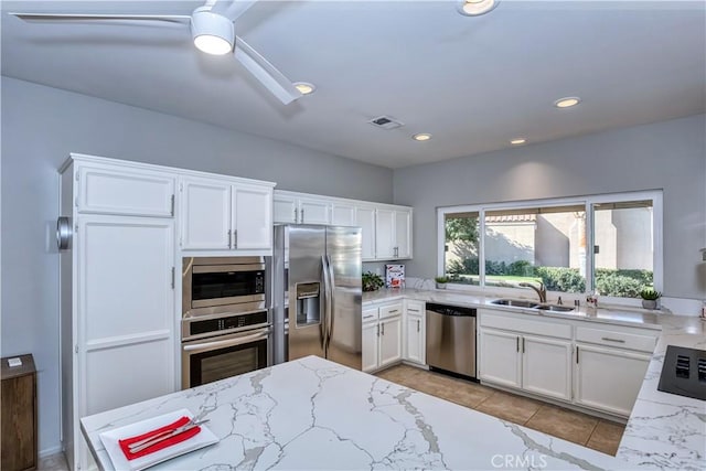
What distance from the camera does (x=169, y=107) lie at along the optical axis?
304 centimetres

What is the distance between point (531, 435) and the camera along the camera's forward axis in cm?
119

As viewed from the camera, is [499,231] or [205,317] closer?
[205,317]

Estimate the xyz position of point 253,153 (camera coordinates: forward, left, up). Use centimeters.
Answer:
(382, 103, 84)

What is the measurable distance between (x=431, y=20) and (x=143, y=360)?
8.73ft

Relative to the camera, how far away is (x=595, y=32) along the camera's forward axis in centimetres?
195

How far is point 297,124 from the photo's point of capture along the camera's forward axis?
347 centimetres

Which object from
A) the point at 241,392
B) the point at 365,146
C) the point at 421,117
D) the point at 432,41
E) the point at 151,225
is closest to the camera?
the point at 241,392

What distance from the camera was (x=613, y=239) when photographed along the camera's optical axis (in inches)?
147

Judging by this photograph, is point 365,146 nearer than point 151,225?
No

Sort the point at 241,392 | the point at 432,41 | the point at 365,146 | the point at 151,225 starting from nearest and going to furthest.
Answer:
1. the point at 241,392
2. the point at 432,41
3. the point at 151,225
4. the point at 365,146

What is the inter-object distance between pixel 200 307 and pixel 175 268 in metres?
0.33

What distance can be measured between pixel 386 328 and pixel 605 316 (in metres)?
2.10

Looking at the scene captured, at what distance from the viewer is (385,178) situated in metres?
5.39

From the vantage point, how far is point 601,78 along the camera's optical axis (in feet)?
8.15

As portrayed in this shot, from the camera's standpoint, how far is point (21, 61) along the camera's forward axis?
2275 mm

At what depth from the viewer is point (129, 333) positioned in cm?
238

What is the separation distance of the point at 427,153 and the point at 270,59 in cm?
271

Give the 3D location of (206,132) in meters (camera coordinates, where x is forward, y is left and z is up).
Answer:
(3.46, 1.36, 0.96)

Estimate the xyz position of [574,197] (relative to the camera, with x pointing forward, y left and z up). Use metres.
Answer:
(3.93, -2.34, 0.40)

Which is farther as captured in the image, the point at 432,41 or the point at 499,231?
the point at 499,231

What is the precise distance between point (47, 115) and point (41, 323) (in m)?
1.46

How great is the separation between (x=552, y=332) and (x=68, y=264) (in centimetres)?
382
